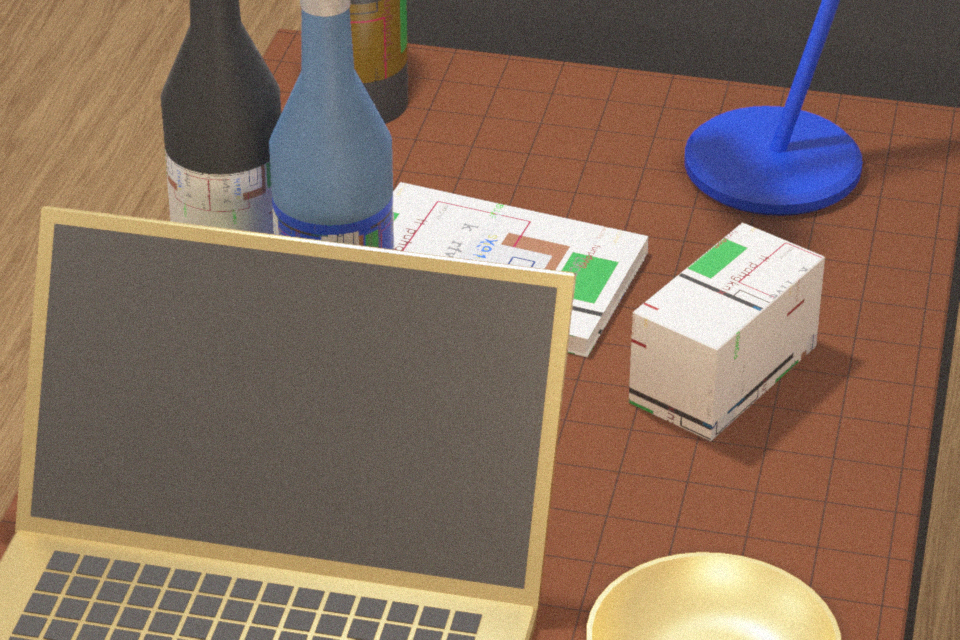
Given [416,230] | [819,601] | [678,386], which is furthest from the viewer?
[416,230]

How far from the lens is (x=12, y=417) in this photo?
2.98 metres

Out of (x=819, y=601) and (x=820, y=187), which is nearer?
(x=819, y=601)

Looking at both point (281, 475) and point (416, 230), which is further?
point (416, 230)

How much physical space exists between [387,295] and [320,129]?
0.12 m

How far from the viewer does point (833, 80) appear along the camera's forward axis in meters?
2.24

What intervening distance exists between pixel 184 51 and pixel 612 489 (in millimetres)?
383

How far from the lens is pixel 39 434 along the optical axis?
1572 millimetres

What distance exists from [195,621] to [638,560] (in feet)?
0.89

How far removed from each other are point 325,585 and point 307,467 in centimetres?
7.1

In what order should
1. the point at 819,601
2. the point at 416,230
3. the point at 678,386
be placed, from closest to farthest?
the point at 819,601 → the point at 678,386 → the point at 416,230

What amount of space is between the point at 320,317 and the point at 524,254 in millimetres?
309

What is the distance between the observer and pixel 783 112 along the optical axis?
1.90 meters

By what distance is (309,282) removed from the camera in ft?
5.02

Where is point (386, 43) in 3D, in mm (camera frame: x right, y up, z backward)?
(-69, 205, -1934)

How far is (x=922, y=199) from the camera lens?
189.4 centimetres

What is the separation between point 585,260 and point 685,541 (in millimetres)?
280

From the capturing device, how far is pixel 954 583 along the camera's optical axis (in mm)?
2756

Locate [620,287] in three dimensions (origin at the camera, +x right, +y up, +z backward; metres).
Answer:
(0.097, 0.022, -1.794)

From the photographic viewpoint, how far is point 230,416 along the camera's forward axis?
1.55m

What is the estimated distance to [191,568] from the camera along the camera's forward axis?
1555 millimetres

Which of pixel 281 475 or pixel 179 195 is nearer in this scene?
pixel 281 475

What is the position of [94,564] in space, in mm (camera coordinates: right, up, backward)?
(-230, -146, -1556)
